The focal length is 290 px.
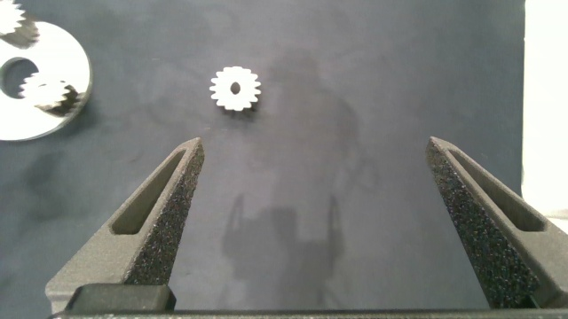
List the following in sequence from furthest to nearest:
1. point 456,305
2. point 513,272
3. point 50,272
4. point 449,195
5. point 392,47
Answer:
1. point 392,47
2. point 456,305
3. point 50,272
4. point 449,195
5. point 513,272

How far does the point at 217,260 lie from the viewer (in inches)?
12.39

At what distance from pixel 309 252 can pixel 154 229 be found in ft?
0.869

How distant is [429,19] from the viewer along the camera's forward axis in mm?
382

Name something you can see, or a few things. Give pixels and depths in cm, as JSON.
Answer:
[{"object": "plate", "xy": [72, 61], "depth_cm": 32.8}, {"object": "larger gear", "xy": [236, 89], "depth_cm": 32.5}]

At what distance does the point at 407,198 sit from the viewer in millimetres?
341

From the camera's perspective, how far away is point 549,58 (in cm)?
38.5

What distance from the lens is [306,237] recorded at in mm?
326

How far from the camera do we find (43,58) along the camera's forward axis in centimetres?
32.3

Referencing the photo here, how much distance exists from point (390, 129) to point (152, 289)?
0.336 meters

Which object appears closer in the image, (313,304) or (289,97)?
(313,304)

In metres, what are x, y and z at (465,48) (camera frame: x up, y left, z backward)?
(0.148, -0.235, -0.379)

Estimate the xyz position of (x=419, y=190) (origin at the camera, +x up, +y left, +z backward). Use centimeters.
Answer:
(-3.7, -15.7, -34.4)

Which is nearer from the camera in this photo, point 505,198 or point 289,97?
point 505,198

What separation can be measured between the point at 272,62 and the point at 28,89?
25.9 cm

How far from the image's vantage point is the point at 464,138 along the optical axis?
35.8 centimetres

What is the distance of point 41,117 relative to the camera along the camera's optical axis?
0.313 m

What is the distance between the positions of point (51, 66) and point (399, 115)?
41.0cm
